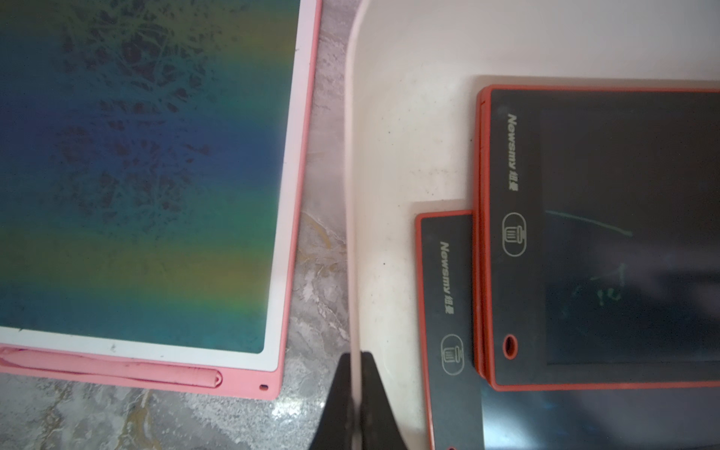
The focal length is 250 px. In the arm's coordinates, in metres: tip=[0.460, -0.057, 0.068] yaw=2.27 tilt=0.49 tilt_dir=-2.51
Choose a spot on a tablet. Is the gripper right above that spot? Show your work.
Tablet: at (596, 231)
Going straight down, the gripper lands at: (354, 318)
Error right in the image: about 0.128 m
Error up in the image: about 0.045 m
Image right, in the arm's axes = (cos(yaw), sin(yaw)) = (cos(2.27), sin(2.27)) = (-0.644, 0.765)
Image up, in the arm's axes = (-sin(yaw), cos(yaw)) = (-0.765, -0.644)
Move = error right * image right + error up * image up = 0.128 * (-0.644, 0.765) + 0.045 * (-0.765, -0.644) = (-0.117, 0.069) m
Target = tip + move = (0.460, -0.057) + (-0.117, 0.069) = (0.343, 0.012) m
Distance to move = sqrt((-0.117)^2 + 0.069^2) = 0.136 m
Lined up (within 0.02 m)? 0.136 >= 0.02, so no
